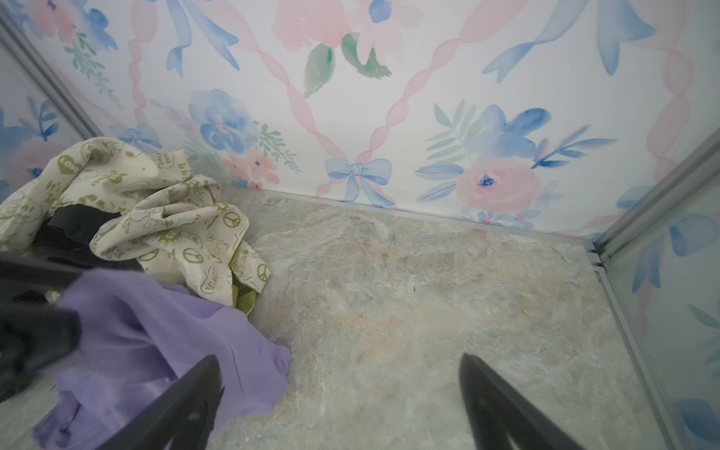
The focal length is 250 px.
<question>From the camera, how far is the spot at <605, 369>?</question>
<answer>That's 35.4 centimeters.</answer>
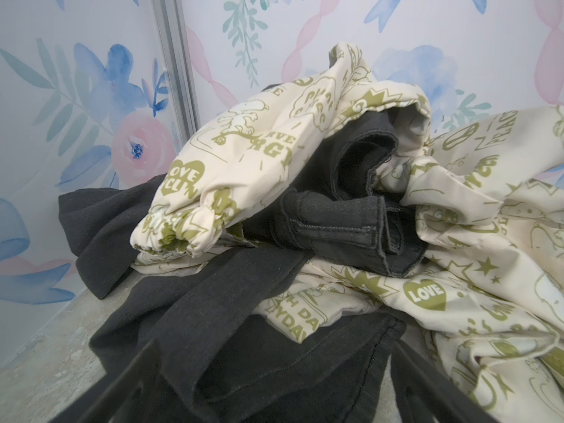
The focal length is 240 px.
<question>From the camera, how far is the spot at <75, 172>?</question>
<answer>That's 28.9 centimeters.</answer>
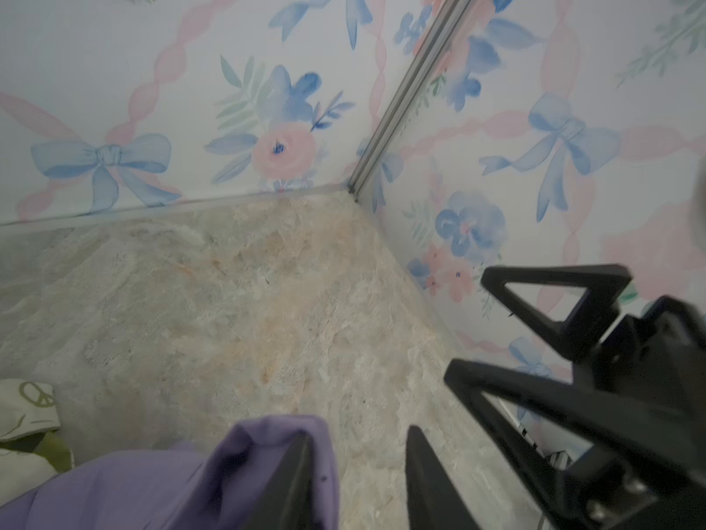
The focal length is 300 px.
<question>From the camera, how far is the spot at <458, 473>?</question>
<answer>That's 45.3 centimeters.</answer>
